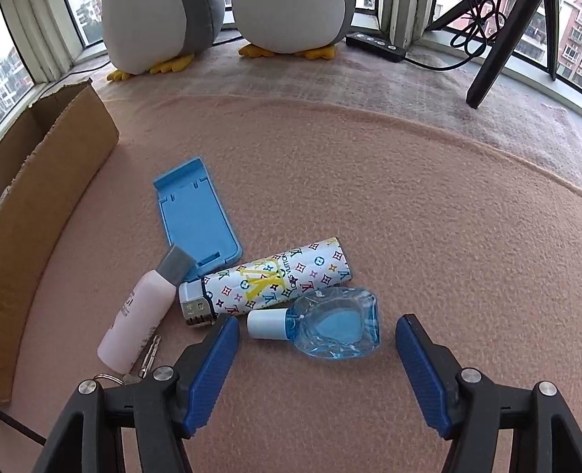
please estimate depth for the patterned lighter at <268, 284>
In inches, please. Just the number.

5

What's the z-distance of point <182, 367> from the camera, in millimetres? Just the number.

79

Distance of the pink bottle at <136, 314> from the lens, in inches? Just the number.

4

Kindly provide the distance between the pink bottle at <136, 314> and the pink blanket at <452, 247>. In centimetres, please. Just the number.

16

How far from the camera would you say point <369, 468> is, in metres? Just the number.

0.09

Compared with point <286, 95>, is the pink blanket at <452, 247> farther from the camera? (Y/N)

N.

